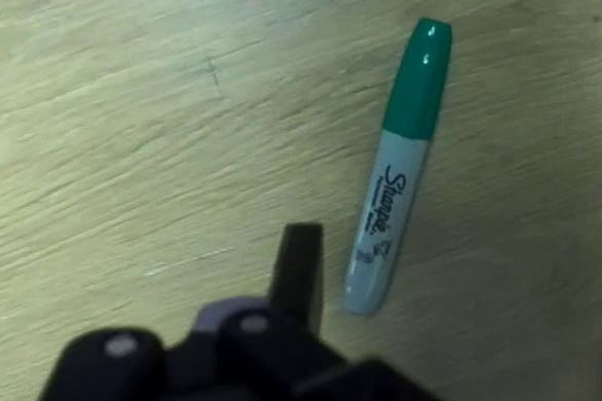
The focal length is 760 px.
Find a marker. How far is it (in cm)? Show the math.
Position in the image: (419, 80)
Endpoints: (361, 314), (435, 21)
Size in the image = sqrt((435 - 361)^2 + (314 - 21)^2) = 302 px
Physical size ≈ 14.2 cm
Depth = focal length * physical size / size in the image = 760 * 14.2 / 302 = 35.7 cm
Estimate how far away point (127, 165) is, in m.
0.349
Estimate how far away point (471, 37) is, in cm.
34.7
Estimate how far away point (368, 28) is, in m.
0.342
